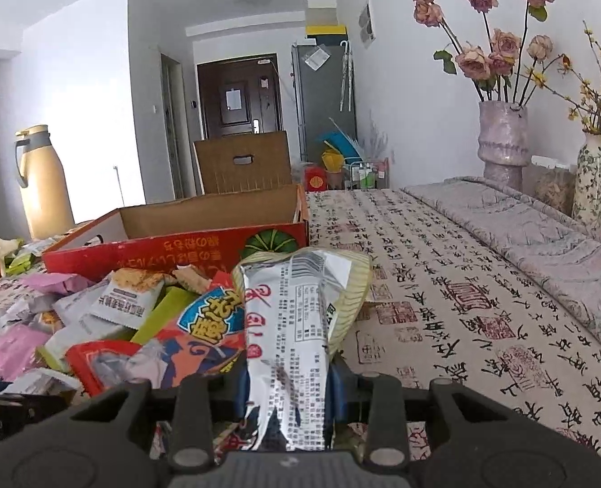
depth to the spot at pixel (253, 104): 4.56 metres.
the spot at pixel (509, 99) depth from viewpoint: 0.61 metres.
distant one of the spot at pixel (219, 146), the spot at pixel (218, 60): The spot at pixel (218, 60).
the spot at pixel (388, 334) distance to camera: 0.25 metres.
Distance (the spot at pixel (388, 334), the spot at pixel (253, 104)): 4.86 metres.
distance camera to the spot at pixel (183, 113): 3.84 metres.
depth reading for the spot at pixel (433, 349): 0.23 metres.
Distance (the spot at pixel (183, 113), the spot at pixel (219, 146)): 3.05 metres.
